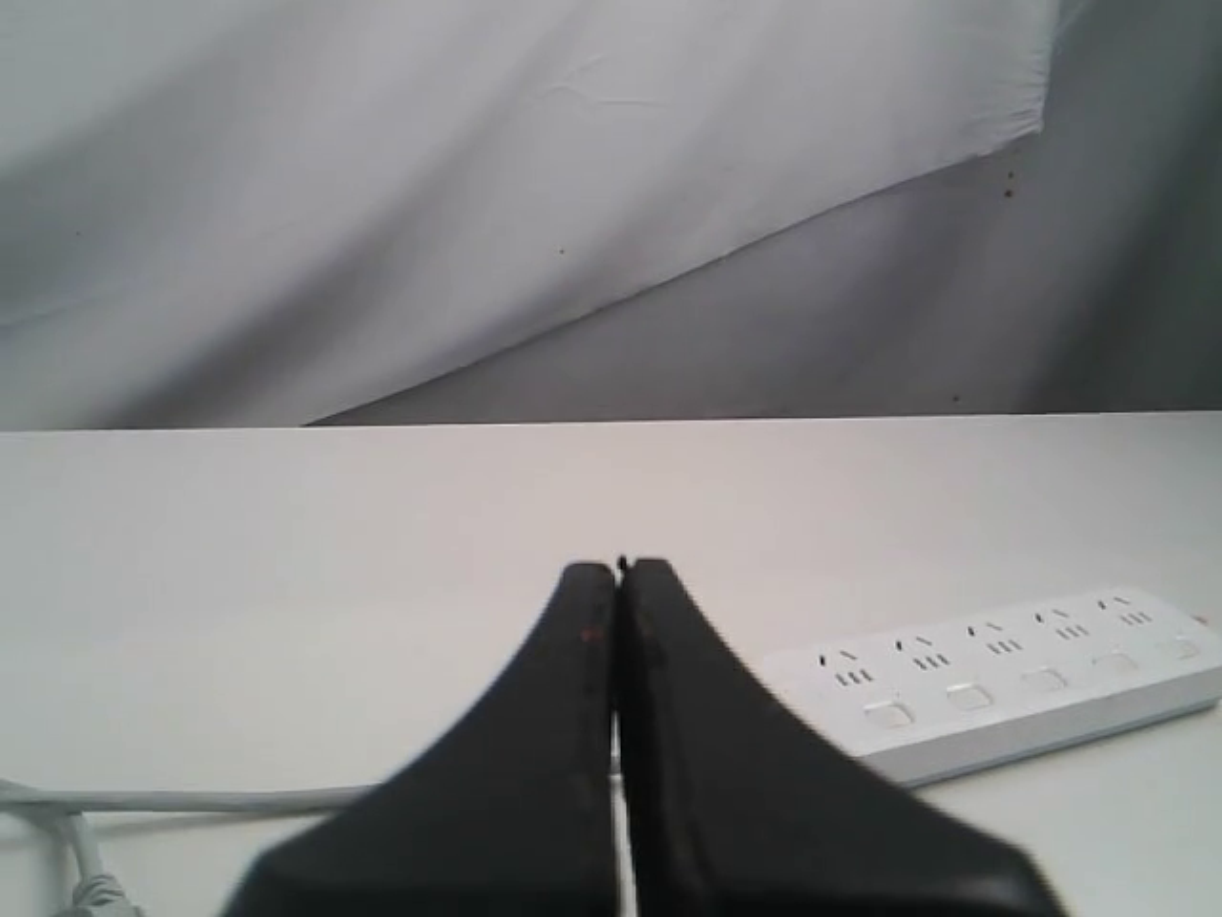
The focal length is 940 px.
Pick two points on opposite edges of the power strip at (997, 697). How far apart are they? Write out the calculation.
Actual size ~ 7.4 cm
Edges: (980, 614), (1010, 761)
Size in pixels = sqrt((1010 - 980)**2 + (761 - 614)**2) = 150 px
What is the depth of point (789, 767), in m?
0.07
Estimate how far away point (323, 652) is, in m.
0.45
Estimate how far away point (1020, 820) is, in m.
0.39
